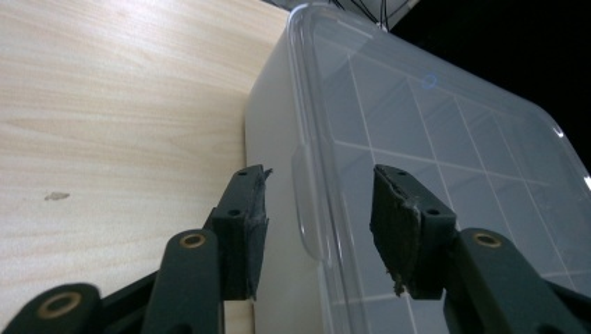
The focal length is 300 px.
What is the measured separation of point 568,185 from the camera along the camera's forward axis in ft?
0.969

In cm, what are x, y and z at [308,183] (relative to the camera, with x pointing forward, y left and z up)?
(11.4, -0.6, -0.6)

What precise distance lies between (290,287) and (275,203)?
0.042 m

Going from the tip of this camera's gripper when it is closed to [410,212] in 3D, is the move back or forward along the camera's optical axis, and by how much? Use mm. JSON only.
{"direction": "back", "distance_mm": 36}

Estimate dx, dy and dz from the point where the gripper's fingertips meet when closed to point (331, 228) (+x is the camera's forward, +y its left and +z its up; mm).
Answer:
(-15, -1, -14)

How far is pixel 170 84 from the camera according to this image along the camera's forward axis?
7.81 inches

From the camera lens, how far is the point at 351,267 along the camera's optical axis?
9.3 cm

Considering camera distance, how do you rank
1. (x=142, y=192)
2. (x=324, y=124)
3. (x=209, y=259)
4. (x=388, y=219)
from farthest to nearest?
(x=142, y=192) > (x=324, y=124) > (x=388, y=219) > (x=209, y=259)

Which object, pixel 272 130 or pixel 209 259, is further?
pixel 272 130

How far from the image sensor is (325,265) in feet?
0.313

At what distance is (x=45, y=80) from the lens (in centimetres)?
16.0

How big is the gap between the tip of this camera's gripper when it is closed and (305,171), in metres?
0.008

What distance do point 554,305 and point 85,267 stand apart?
163 mm

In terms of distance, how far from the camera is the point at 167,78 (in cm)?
19.9

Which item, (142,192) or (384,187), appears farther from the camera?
(142,192)

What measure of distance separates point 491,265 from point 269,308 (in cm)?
10.1

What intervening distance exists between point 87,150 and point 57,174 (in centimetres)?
1.8

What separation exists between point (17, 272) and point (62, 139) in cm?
6.4

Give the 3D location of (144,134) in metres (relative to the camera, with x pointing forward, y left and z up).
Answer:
(0.175, 0.087, 0.019)

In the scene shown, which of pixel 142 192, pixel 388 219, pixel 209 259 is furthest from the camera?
pixel 142 192

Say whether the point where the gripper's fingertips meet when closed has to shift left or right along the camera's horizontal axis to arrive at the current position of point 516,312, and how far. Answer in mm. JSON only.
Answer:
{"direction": "right", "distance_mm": 26}

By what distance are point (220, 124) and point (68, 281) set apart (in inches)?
4.70

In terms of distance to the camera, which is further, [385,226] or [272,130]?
[272,130]

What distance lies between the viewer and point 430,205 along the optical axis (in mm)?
76

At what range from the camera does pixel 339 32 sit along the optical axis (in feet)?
0.603

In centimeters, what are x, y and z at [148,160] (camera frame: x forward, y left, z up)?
(17.0, 8.2, 0.3)

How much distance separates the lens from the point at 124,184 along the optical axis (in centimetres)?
15.8
